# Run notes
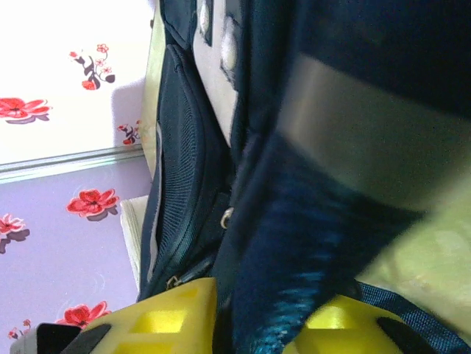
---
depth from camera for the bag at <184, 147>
Maybe 19.4 centimeters.

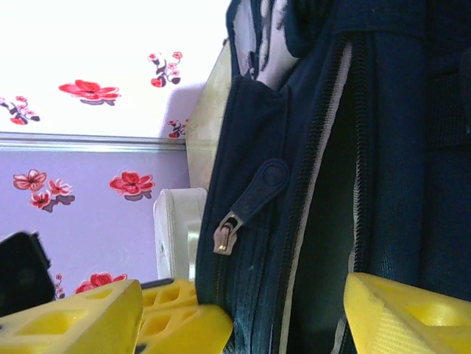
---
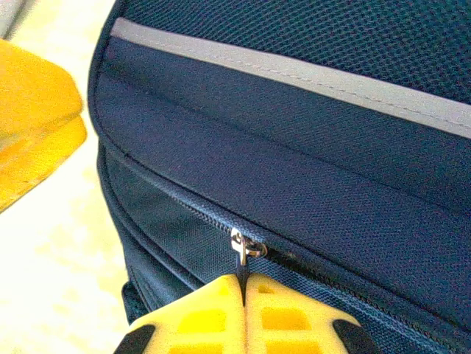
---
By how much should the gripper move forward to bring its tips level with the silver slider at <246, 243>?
1.2 centimeters ahead.

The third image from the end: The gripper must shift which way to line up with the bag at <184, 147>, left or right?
Left!

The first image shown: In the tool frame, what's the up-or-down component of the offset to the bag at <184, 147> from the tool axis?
Should be 0.9 centimeters up.

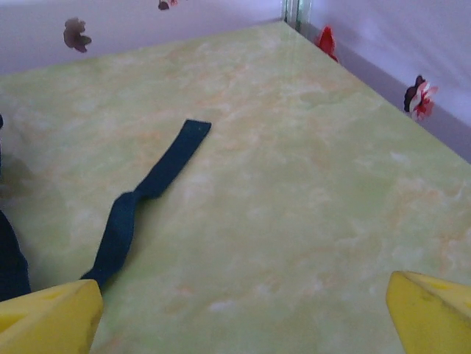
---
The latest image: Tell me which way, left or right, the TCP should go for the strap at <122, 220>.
That's left.

